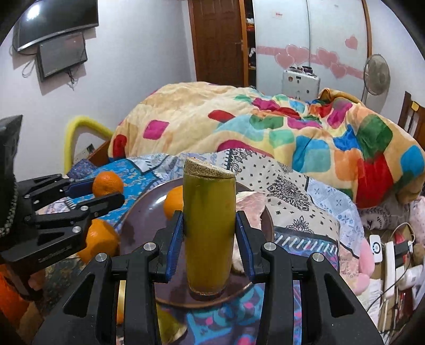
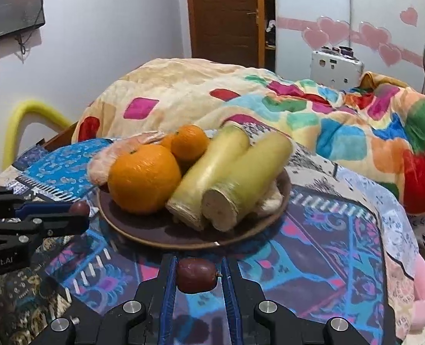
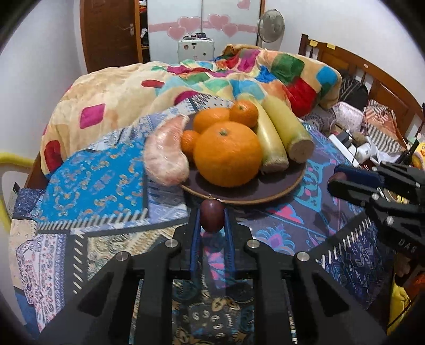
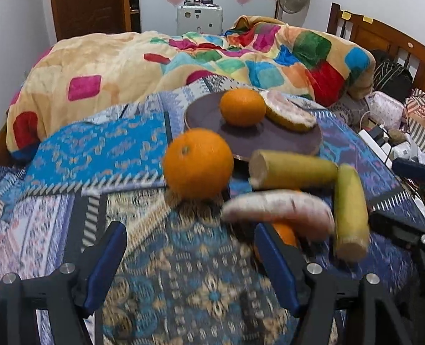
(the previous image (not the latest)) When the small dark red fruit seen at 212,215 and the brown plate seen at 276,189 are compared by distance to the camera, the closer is the small dark red fruit.
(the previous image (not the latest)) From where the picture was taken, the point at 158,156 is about 15.3 cm away.
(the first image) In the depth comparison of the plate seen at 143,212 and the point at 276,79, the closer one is the plate seen at 143,212.
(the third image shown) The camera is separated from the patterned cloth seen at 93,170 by 19.2 cm.
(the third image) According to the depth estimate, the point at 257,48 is 80.5 cm from the camera.
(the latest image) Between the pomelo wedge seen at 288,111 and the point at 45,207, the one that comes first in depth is the point at 45,207.
